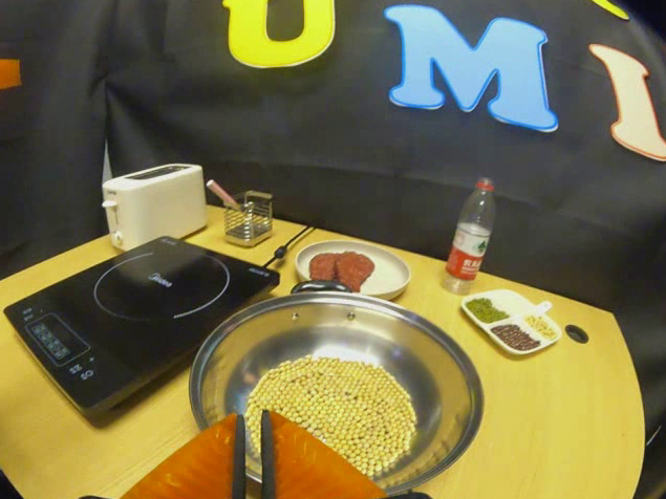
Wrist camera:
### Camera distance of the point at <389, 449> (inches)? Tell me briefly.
From the viewpoint of this photo, the point at <389, 449> is 10 in away.

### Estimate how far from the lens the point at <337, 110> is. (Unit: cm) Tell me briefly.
The distance from the camera to the point at <337, 110> is 70 cm.

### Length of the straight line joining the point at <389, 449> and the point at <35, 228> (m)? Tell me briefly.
As the crow flies, the point at <389, 449> to the point at <35, 228> is 1.25 m.

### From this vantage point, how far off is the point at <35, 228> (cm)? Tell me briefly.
In camera coordinates, the point at <35, 228> has a depth of 82 cm.

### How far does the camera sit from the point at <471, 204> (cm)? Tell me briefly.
The distance from the camera to the point at <471, 204> is 55 cm.

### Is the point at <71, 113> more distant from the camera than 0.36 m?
Yes.

